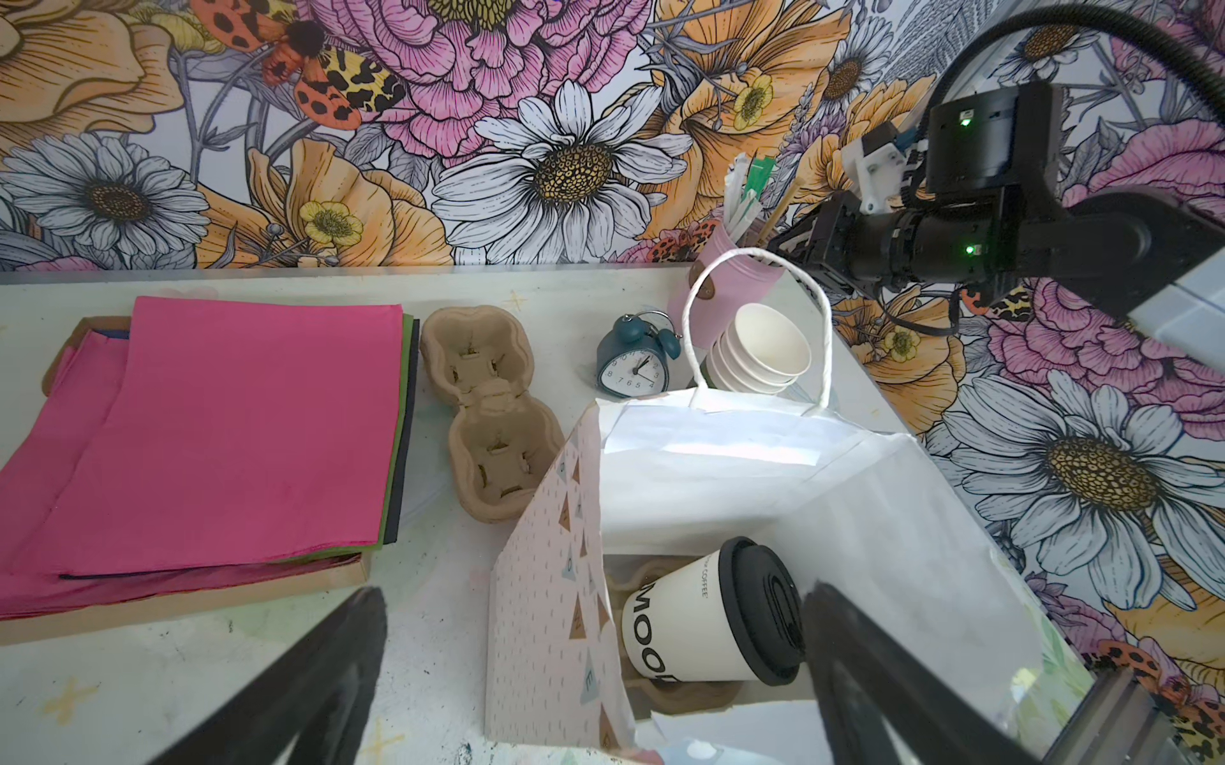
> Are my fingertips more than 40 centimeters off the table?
No.
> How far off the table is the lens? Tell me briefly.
It's 41.5 centimeters up.
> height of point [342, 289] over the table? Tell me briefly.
It's 0.0 centimeters up.
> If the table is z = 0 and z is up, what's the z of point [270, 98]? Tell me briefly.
Its height is 16.5 centimeters.
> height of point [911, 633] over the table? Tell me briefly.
It's 21.0 centimeters up.
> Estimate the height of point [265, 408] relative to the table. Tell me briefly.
It's 5.5 centimeters up.
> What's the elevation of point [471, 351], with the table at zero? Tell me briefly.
Its height is 2.2 centimeters.
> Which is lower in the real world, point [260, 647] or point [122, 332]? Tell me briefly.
It's point [260, 647].
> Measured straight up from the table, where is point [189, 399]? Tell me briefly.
It's 5.1 centimeters up.
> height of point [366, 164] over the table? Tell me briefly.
Its height is 11.2 centimeters.
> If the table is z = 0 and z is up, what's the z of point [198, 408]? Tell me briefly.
Its height is 5.1 centimeters.
